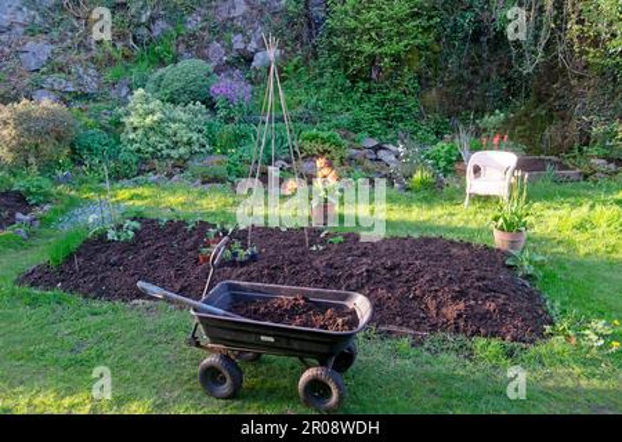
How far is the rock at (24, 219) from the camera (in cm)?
720.7
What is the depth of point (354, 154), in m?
9.625
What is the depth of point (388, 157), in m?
9.770
